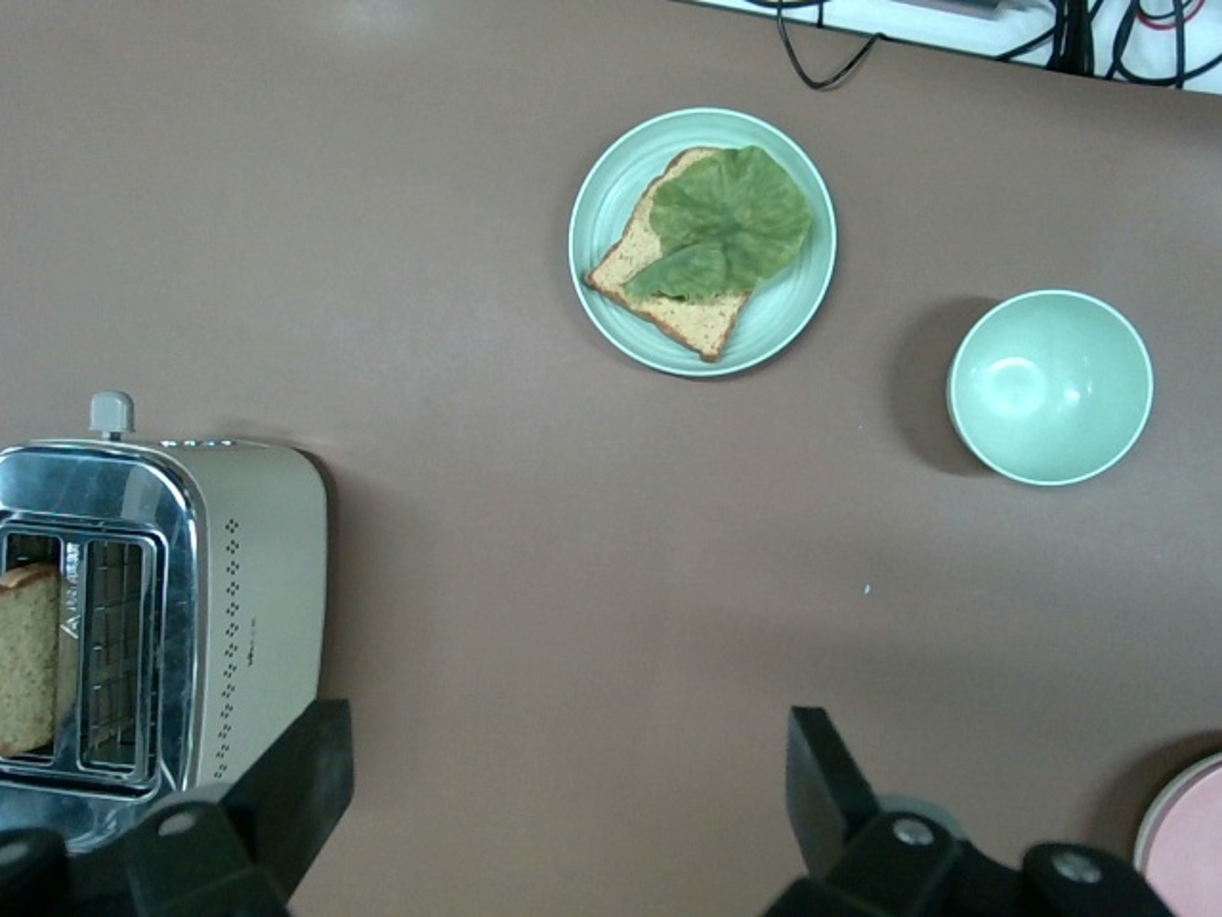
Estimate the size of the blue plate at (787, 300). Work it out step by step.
True size ≈ 19.9 cm
Edges: (702, 109), (702, 375)
Apparent size = 375 − 109 = 266 px
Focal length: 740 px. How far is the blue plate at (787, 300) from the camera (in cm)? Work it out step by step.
Depth = focal length × true size / apparent size = 740 × 19.9 / 266 = 55.4 cm
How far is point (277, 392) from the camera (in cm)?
60.2
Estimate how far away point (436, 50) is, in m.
0.581
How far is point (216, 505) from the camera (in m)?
0.450
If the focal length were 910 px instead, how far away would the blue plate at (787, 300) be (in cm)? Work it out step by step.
Depth = focal length × true size / apparent size = 910 × 19.9 / 266 = 68.1 cm
